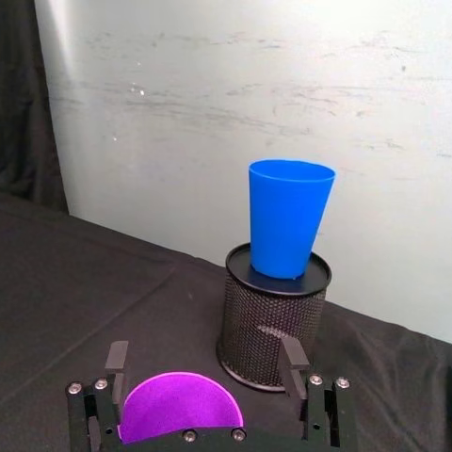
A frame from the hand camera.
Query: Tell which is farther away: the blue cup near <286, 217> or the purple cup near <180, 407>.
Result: the blue cup
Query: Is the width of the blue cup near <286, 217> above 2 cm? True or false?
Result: true
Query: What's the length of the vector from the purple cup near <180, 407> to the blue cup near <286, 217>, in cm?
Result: 14.3 cm
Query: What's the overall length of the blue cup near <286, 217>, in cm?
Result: 9.8 cm
